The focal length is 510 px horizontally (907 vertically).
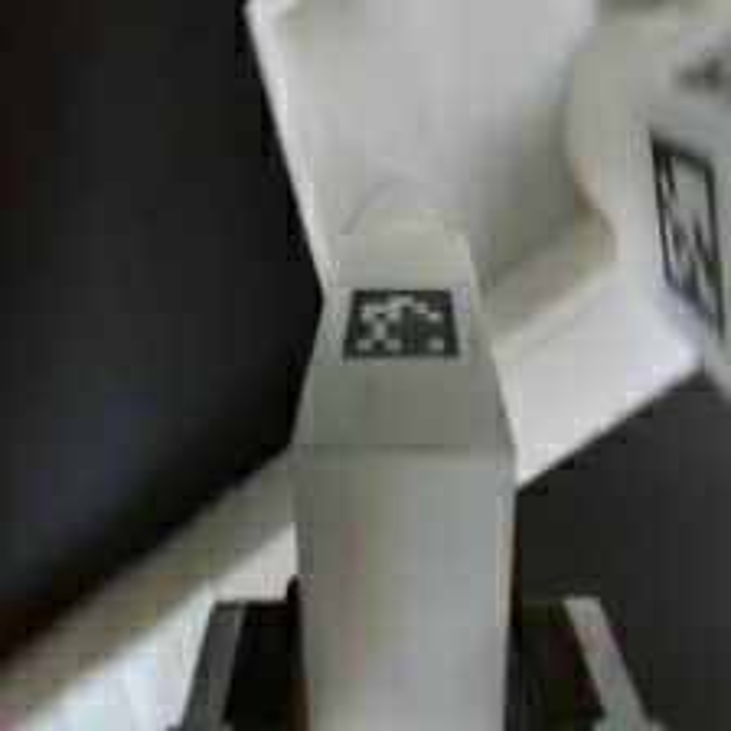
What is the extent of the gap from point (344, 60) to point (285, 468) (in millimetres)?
72

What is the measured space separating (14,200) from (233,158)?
6.5 centimetres

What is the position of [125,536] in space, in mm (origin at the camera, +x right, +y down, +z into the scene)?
(-83, 34, 175)

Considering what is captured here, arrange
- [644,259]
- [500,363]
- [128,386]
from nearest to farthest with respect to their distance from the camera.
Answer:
[644,259]
[500,363]
[128,386]

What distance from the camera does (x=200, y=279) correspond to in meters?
0.157

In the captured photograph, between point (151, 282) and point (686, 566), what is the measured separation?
18.7 centimetres

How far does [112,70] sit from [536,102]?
0.119m

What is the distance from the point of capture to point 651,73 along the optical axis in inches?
4.15

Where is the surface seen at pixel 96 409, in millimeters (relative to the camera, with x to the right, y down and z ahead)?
(-88, 9, 165)

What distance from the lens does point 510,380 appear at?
0.447 ft

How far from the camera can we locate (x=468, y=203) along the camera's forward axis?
0.153 m

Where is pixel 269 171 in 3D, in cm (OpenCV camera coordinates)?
(-3.0, -3.1, 15.1)

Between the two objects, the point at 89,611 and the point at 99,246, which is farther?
the point at 89,611

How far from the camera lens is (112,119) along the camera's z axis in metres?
0.147

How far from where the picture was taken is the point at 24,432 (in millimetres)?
166

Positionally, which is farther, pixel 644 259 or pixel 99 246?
pixel 99 246

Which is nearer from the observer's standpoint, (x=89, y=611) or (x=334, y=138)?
(x=334, y=138)

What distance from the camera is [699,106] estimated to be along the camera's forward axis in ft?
0.287

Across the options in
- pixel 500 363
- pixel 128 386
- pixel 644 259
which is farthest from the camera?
pixel 128 386

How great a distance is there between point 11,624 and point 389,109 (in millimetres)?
164

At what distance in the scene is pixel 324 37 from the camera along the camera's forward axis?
142 millimetres

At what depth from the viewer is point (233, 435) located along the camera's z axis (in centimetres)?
16.8

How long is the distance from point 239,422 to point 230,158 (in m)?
0.048
